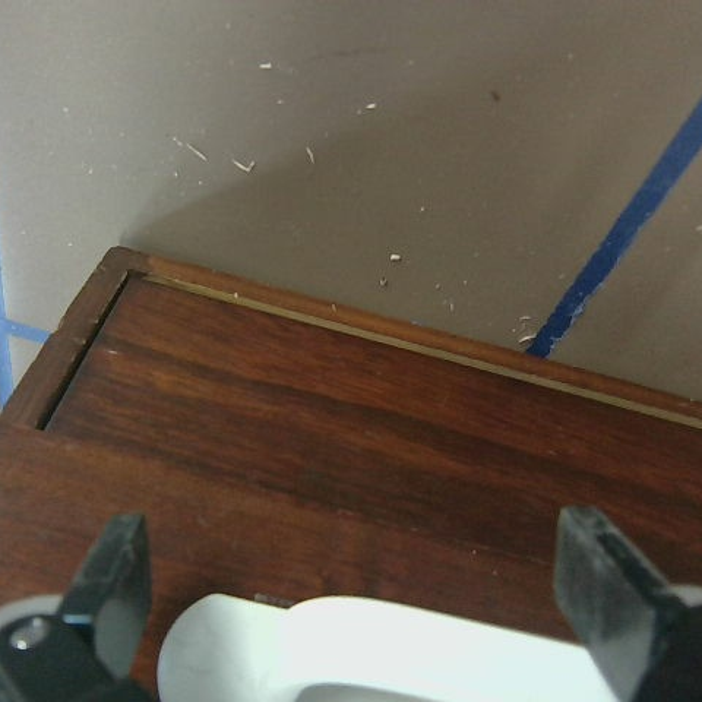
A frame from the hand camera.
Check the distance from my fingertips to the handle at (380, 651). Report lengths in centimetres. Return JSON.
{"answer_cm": 5.2}
